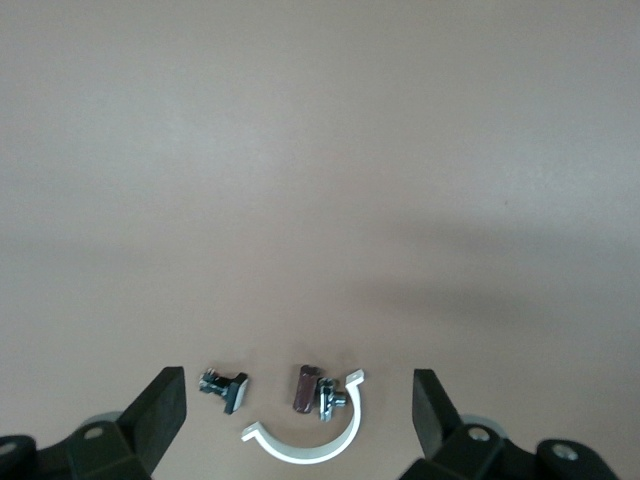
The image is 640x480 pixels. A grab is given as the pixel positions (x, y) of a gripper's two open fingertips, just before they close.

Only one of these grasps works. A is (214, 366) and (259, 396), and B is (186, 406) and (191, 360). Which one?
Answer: A

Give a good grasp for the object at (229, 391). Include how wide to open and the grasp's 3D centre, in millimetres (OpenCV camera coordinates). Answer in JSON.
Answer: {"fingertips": [[226, 416], [237, 361]], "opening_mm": 89, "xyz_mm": [-132, 210, 559]}

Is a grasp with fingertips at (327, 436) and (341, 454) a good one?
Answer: Yes

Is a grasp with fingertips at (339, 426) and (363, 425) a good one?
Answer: Yes

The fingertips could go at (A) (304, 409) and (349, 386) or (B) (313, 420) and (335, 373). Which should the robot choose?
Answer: B

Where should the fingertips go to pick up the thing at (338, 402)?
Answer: [[304, 415], [321, 360]]

